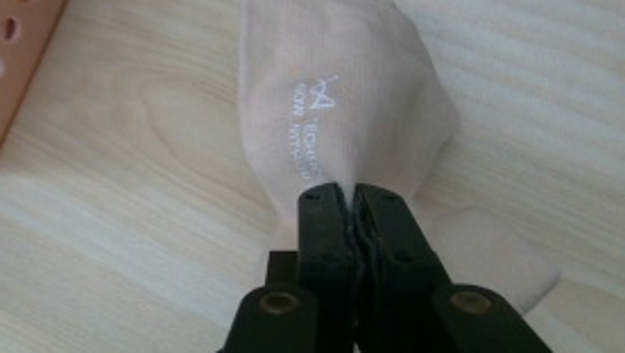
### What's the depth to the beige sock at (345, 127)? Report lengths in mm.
123 millimetres, roughly.

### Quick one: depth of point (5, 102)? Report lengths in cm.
Depth: 18.6 centimetres.

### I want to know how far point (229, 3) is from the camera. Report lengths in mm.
Around 187 millimetres.

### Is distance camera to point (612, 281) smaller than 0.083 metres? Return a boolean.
false

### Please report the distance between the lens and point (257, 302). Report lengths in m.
Point (257, 302) sits about 0.073 metres away.

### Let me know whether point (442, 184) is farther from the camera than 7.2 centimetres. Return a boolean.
true

